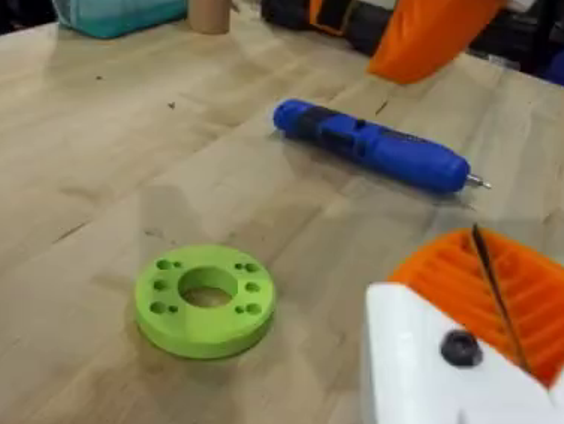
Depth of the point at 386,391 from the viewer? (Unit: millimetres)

100

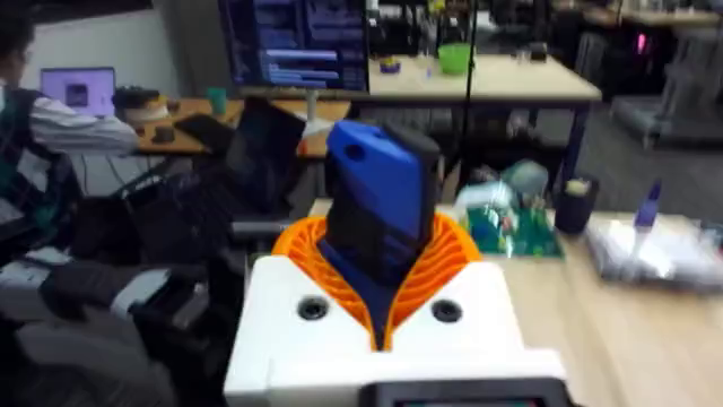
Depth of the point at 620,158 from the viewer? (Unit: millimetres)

2962

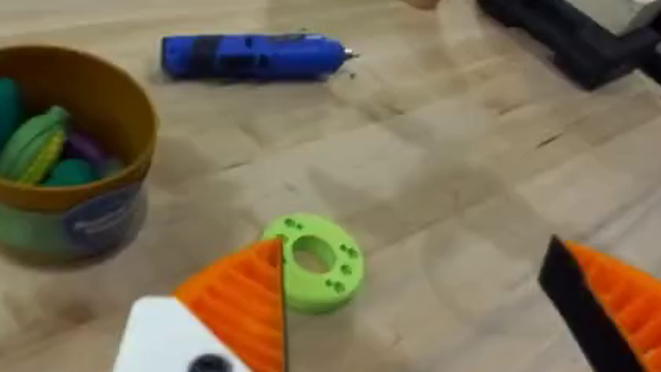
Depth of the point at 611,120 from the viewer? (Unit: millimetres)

806

